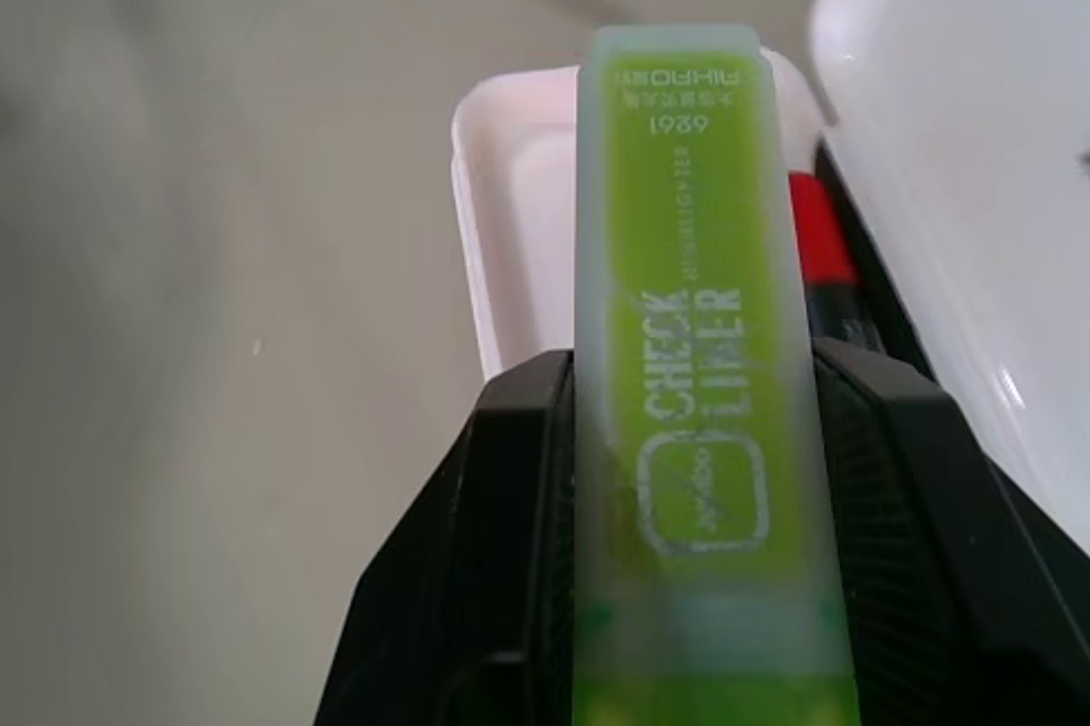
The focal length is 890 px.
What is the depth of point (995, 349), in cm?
16.5
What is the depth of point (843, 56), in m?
0.202
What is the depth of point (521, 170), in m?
0.211
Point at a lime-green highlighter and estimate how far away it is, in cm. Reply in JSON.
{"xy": [713, 691], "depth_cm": 7.4}
